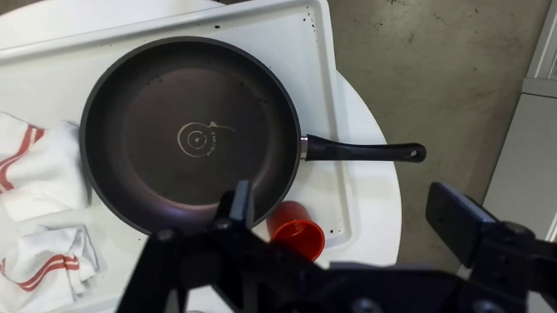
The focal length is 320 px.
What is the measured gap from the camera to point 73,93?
0.467m

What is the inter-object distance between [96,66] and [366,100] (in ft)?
3.661

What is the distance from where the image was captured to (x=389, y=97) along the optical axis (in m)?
1.382

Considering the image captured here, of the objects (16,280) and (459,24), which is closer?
(16,280)

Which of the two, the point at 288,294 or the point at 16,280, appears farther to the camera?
the point at 16,280

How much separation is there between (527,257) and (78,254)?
590 mm

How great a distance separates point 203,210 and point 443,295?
494 mm

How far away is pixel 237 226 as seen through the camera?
4.46 inches

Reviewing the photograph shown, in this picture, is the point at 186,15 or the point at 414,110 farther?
the point at 414,110

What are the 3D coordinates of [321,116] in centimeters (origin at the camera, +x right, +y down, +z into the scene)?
(7.1, -6.8, 53.0)

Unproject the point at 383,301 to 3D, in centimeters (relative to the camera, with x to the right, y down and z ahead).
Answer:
(2.5, 3.5, 7.8)

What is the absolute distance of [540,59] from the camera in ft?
4.512

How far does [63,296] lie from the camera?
52.5 centimetres

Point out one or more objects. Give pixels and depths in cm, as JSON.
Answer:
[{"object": "pan", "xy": [191, 104], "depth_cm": 49.7}]

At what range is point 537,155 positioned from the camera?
1.333 m

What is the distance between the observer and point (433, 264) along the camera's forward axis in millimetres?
1705

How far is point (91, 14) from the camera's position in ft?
1.446

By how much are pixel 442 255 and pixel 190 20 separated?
1.746 metres
